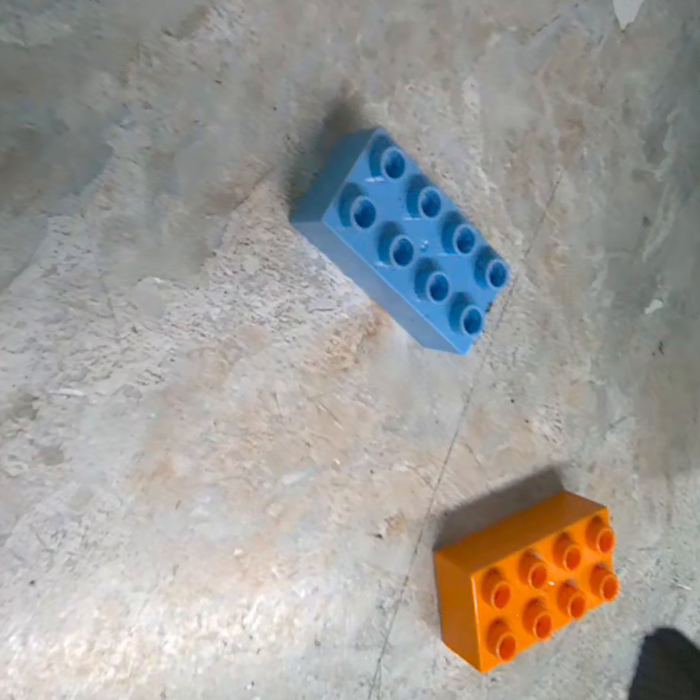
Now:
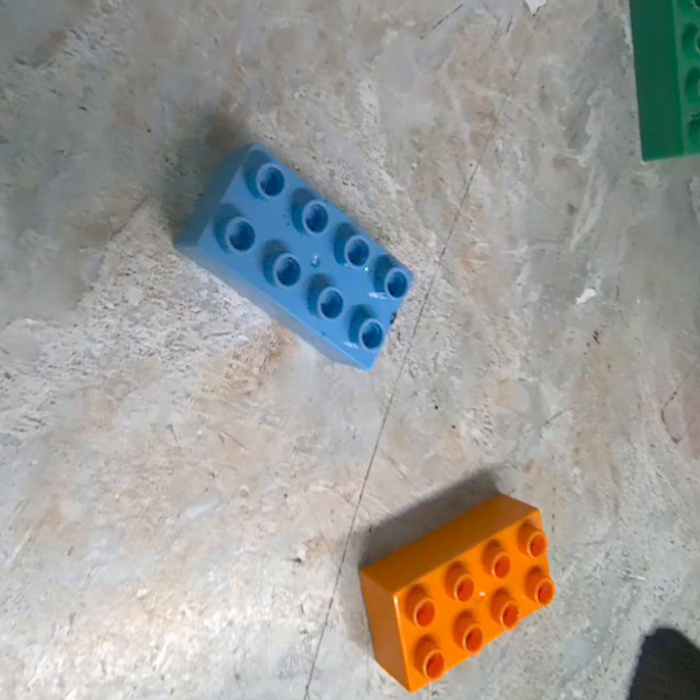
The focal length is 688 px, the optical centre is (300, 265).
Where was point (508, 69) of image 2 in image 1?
[597, 81]
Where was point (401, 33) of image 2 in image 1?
[504, 37]
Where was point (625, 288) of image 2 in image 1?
[689, 302]
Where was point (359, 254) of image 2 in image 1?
[465, 242]
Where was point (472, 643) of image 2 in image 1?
[541, 630]
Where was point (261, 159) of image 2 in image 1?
[385, 143]
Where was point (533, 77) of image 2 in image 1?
[619, 90]
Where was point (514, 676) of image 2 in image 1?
[567, 671]
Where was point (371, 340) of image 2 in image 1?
[471, 326]
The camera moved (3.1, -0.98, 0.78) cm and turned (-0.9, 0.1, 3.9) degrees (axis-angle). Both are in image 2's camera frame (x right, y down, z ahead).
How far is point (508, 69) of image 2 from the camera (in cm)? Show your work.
Same point in image 1: (597, 81)
Lens distortion: small, but non-square pixels can throw off triangulation
Depth ≈ 25.1 cm
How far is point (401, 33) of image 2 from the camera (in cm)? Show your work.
Same point in image 1: (504, 37)
Lens distortion: small, but non-square pixels can throw off triangulation
Depth ≈ 22.8 cm
